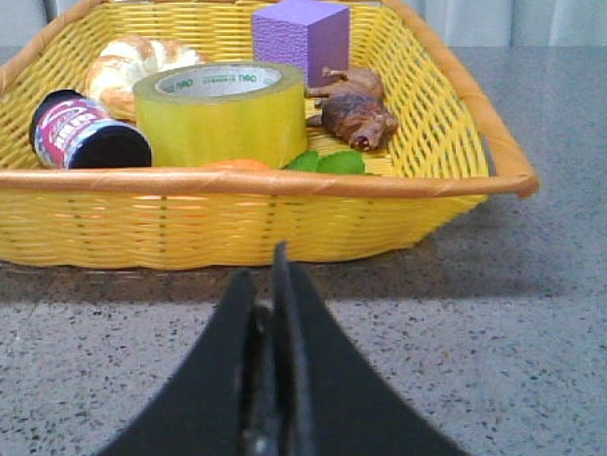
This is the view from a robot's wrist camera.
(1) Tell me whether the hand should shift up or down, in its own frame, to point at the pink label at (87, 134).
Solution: Down
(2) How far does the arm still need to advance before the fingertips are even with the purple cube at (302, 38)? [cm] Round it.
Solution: 41 centimetres
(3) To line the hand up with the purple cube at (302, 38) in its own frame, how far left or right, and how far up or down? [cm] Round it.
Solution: Right by 3 centimetres and down by 4 centimetres
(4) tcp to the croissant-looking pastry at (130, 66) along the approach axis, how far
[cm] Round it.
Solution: 39 centimetres
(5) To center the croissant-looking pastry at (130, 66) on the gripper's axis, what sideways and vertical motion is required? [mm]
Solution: Left by 101 millimetres and down by 52 millimetres
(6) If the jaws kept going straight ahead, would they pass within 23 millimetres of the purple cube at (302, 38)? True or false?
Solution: False
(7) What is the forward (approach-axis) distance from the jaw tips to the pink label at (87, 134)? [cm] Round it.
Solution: 23 centimetres
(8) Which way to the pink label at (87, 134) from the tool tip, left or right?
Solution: Left
